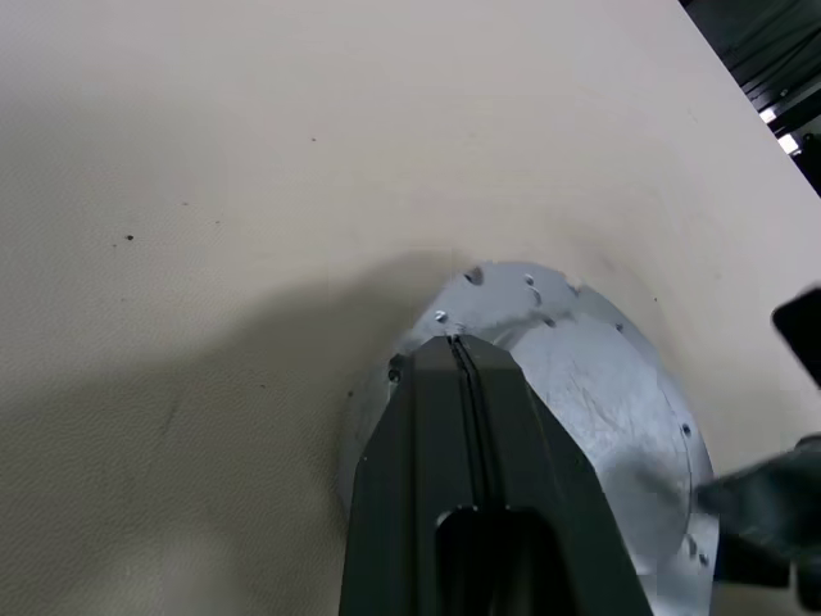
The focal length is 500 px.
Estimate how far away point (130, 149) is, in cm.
12.2
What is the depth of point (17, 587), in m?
0.083
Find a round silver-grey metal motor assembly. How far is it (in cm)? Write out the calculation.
Location: (592, 366)
Opposite edges: (454, 280), (716, 542)
Span in the image = √((716 − 454)² + (542 − 280)²) = 371 px
True span ≈ 9.1 cm
Depth = focal length × true span / span in the image = 500 × 9.1 / 371 = 12.3 cm
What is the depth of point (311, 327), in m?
0.130
